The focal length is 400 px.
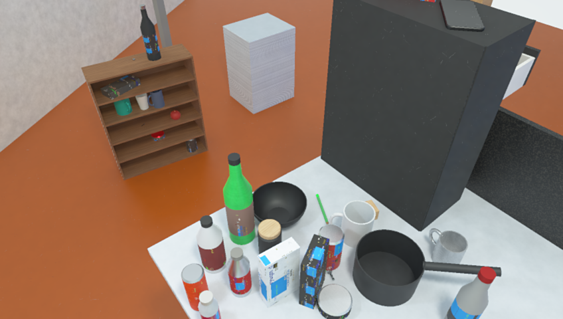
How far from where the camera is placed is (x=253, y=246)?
1134 millimetres

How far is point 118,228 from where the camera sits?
227.4cm

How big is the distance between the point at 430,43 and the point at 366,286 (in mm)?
588

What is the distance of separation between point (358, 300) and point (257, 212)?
0.382 m

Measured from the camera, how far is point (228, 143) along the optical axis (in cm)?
284.4

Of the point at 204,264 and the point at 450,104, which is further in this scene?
the point at 204,264

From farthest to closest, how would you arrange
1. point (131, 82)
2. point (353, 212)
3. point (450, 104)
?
point (131, 82) > point (353, 212) > point (450, 104)

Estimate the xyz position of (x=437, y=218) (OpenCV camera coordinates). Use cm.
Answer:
(47.1, 17.8, 120.7)

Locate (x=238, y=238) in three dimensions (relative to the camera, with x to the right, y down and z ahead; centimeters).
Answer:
(-12.2, 22.0, 111.8)

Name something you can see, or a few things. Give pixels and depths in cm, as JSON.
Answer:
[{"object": "bottle", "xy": [239, 273], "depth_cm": 94.4}, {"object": "mug", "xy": [451, 244], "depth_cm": 109.5}, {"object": "jar", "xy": [268, 234], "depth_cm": 101.8}, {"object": "phone", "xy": [461, 15], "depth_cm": 88.3}]

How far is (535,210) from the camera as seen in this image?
1.136 meters

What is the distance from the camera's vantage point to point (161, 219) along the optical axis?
2320 mm

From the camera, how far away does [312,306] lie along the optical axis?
3.218ft

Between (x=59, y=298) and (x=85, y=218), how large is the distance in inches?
19.81

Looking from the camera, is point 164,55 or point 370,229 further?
point 164,55

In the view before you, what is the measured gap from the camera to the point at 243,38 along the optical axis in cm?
275.9

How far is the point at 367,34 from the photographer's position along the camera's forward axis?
3.300 feet

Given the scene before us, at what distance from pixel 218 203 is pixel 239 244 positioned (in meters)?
1.301
